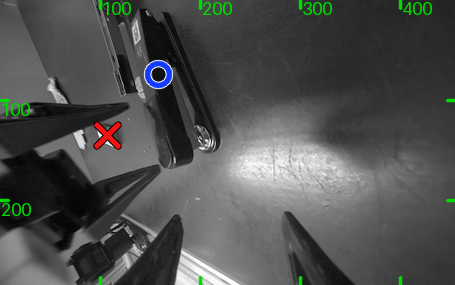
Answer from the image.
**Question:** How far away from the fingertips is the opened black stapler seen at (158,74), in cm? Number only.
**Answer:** 13.4

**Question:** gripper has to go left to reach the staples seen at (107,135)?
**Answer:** yes

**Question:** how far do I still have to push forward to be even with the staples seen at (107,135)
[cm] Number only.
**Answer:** 24.8

